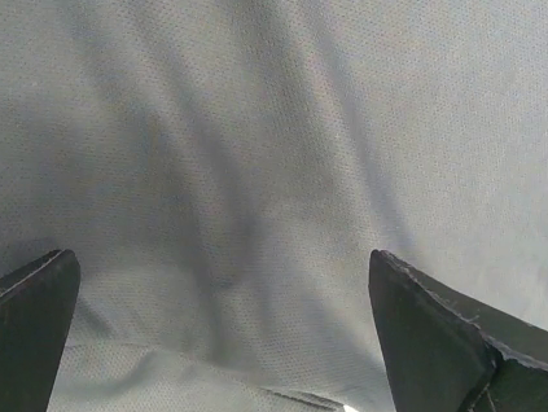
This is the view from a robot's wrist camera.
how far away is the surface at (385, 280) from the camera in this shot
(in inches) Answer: 5.3 in
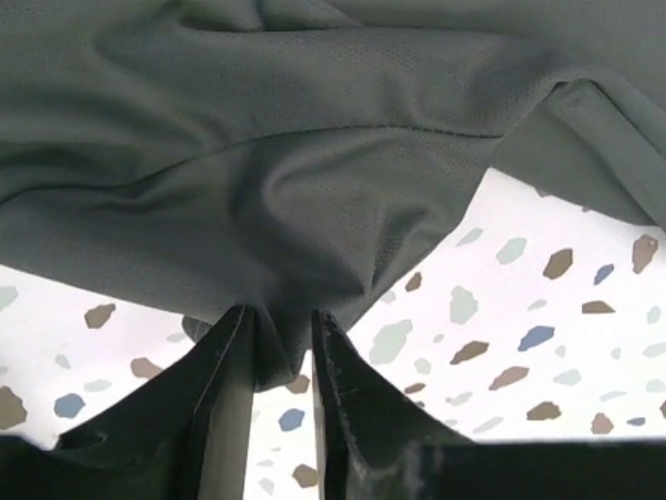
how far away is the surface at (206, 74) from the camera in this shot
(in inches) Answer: 7.1 in
